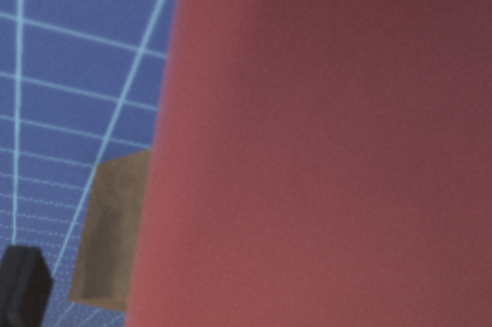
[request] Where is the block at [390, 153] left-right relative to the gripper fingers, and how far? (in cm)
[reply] right 1.0 cm
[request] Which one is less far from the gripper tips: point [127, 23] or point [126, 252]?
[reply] point [126, 252]
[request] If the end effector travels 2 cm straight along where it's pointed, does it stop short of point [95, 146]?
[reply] yes
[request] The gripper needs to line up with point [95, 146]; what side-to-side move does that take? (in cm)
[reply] left 3.8 cm
